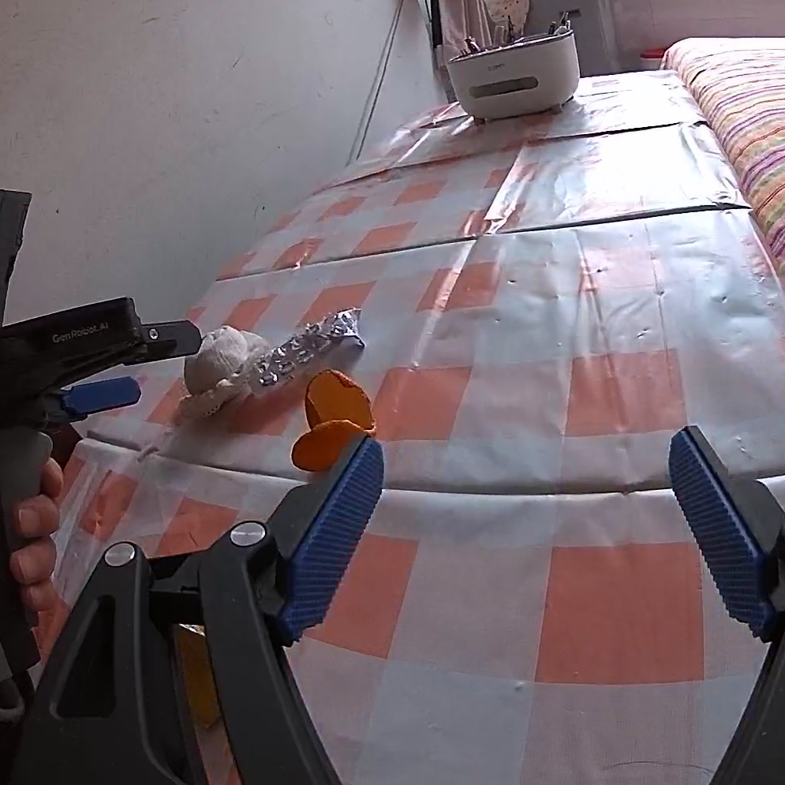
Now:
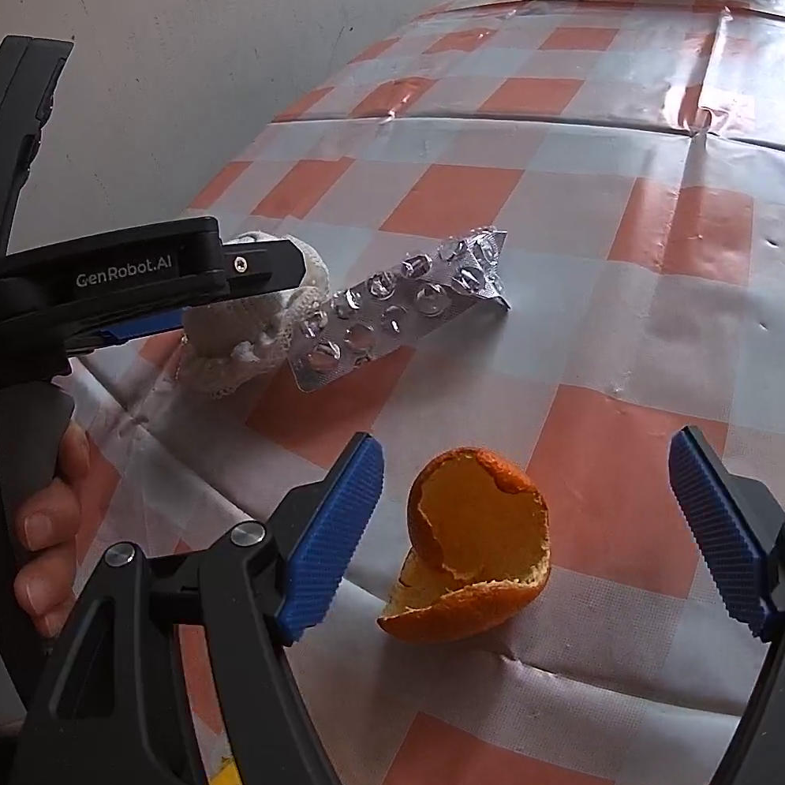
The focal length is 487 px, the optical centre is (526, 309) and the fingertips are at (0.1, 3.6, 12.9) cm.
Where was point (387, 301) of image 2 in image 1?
[299, 349]
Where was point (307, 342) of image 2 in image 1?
[259, 375]
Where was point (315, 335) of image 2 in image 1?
[262, 371]
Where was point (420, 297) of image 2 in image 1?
[315, 344]
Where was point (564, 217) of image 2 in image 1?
[396, 298]
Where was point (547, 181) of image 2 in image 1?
[389, 282]
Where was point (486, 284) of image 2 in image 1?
[348, 330]
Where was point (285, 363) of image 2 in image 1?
[248, 387]
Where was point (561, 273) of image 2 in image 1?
[393, 324]
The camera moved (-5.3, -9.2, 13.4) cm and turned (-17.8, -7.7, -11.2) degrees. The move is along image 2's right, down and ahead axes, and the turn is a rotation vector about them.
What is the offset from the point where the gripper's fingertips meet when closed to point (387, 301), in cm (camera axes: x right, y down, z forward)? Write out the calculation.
Same point in image 1: (299, 349)
Lens distortion: large, but it has little effect on this depth
Without the rotation = (299, 349) rotated by (17.8, 7.7, 11.2) degrees = (379, 160)
Disparity in y = 160 - 301 = -141 px
Pixels from centre = 160 - 309 = -149 px
Depth = (focal length * move down - pixels from centre * move ahead) / disparity = (487 * (-9.2) - (-149) * 13.4) / (-141) = (-4480.4 - (-1996.6)) / (-141) = -2483.8 / (-141) = 17.6 cm
Right of the camera = (x - centre x) * depth / focal length = (387 - 526) * 17.6 / 487 = -5.0 cm
Down from the camera = (y - centre y) * depth / focal length = (301 - 309) * 17.6 / 487 = -0.3 cm
Offset = (right, down, depth) - fingertips = (-5.0, -0.3, 17.6) - (0.1, 3.6, 12.9) = (-5.1, -3.9, 4.7) cm
Between the fingers? no
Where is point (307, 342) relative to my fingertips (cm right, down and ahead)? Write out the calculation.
Same point in image 1: (259, 375)
Lens distortion: large, but it has little effect on this depth
Without the rotation = (259, 375) rotated by (17.8, 7.7, 11.2) degrees = (341, 179)
Disparity in y = 179 - 342 = -163 px
Pixels from centre = 179 - 309 = -130 px
Depth = (focal length * move down - pixels from centre * move ahead) / disparity = (487 * (-9.2) - (-130) * 13.4) / (-163) = (-4480.4 - (-1742)) / (-163) = -2738.4 / (-163) = 16.8 cm
Right of the camera ≈ -8.2 cm
Down from the camera ≈ 1.2 cm
Offset = (right, down, depth) - fingertips = (-8.2, 1.2, 16.8) - (0.1, 3.6, 12.9) = (-8.3, -2.4, 3.9) cm
Between the fingers? no
